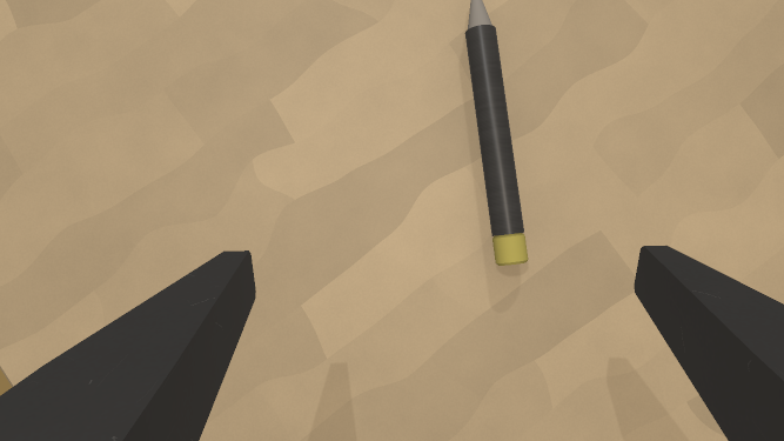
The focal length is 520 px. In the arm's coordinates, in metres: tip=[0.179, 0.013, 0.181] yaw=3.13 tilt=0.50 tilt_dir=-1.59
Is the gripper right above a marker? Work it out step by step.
Marker: at (495, 137)
Where the gripper would land: (429, 258)
Gap right in the picture: about 0.026 m
Gap up in the picture: about 0.048 m
Picture right, in the arm's axes = (cos(yaw), sin(yaw)) = (cos(3.13), sin(3.13)) = (-1.000, 0.012)
Picture up, in the arm's axes = (-sin(yaw), cos(yaw)) = (-0.012, -1.000)
Move = gap right * picture right + gap up * picture up = 0.026 * (-1.000, 0.012) + 0.048 * (-0.012, -1.000) = (-0.027, -0.048) m
Goal = tip + move = (0.179, 0.013) + (-0.027, -0.048) = (0.152, -0.035) m
Distance to move = sqrt((-0.027)^2 + (-0.048)^2) = 0.055 m
Lined up (within 0.02 m)? 0.055 >= 0.02, so no
